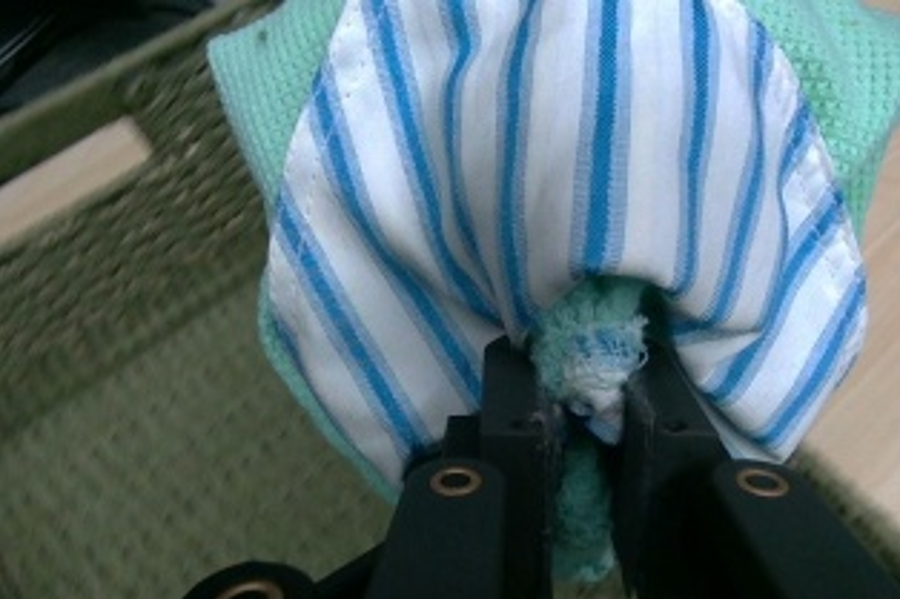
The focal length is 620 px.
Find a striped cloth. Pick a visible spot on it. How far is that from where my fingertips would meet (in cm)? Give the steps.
Where the fingertips would meet: at (569, 385), depth: about 11.4 cm
Striped cloth: at (548, 144), depth: about 8.0 cm
Forward = object depth - fingertip depth = 8.0 - 11.4 = -3.4 cm
Right of the fingertips: about -0.5 cm
Down from the fingertips: about -3.3 cm
Distance = sqrt(forward^2 + right^2 + down^2) = sqrt((-3.4)^2 + (-0.5)^2 + (-3.3)^2) = 4.8 cm
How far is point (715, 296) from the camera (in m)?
0.087
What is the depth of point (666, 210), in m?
0.081
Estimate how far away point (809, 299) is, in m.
0.096
